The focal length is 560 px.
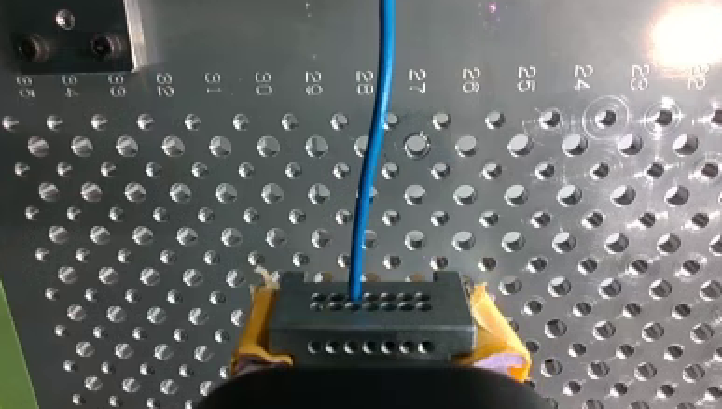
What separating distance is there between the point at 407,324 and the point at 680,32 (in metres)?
0.162

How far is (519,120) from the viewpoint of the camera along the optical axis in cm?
21.6

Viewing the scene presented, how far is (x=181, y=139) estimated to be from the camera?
0.763 feet

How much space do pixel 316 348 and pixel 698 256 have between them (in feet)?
0.609

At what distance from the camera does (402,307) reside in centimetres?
11.4

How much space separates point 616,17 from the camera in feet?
0.660

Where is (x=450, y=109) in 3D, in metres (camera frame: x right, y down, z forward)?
(0.034, -0.036, 0.217)

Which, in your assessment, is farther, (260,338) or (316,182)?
(316,182)

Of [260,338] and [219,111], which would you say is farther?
[219,111]

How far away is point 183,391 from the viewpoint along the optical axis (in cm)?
27.5

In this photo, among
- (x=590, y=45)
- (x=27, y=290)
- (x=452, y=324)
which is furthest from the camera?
(x=27, y=290)

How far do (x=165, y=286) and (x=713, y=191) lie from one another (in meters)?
0.232

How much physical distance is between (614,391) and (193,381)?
0.649 ft

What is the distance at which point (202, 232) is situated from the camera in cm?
24.5

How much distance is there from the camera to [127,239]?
251 mm

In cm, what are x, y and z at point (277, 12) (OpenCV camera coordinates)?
(-3.1, -7.1, 21.2)

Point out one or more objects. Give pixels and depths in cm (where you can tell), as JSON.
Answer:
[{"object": "perforated table", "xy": [152, 219], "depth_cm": 24.6}, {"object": "blue cable", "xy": [374, 155]}]

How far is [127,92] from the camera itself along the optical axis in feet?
0.750
